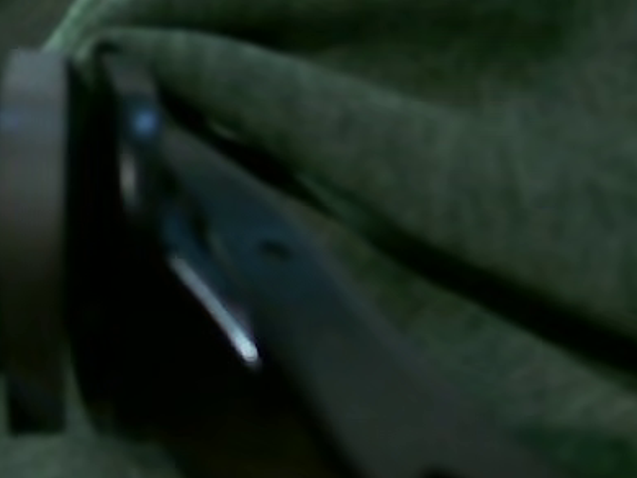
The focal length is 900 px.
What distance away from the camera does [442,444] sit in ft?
0.218

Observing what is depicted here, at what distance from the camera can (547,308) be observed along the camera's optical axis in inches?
5.78

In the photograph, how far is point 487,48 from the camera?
0.544 ft

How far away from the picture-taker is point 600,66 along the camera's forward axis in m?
0.162

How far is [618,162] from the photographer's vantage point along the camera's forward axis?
156mm

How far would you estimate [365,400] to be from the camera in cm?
6.9

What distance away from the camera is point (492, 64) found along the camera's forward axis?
165mm

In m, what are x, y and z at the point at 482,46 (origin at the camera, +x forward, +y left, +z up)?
(0.166, -0.028, 0.034)

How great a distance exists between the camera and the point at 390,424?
0.067 meters

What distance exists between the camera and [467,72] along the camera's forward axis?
16.6cm
